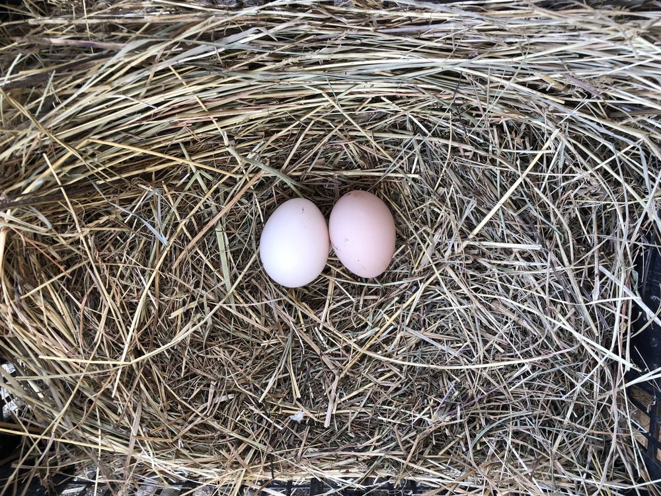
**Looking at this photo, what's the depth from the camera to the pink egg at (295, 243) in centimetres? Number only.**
32.2

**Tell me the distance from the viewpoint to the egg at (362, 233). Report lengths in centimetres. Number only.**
32.2

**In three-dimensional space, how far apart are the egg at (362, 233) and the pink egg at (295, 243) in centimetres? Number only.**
4.1

